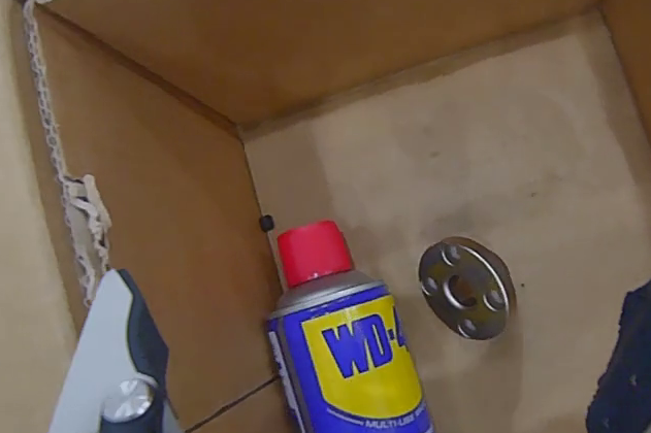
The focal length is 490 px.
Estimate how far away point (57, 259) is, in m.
0.139
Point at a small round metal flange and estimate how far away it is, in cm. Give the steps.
Pixel: (464, 289)
Endpoints: (428, 247), (505, 325)
Size in pixels = √((505 - 428)² + (325 - 247)²) = 110 px
True size ≈ 5.4 cm
Depth = focal length × true size / size in pixels = 490 × 5.4 / 110 = 24.1 cm
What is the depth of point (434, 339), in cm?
27.6
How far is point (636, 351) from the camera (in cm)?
9.3
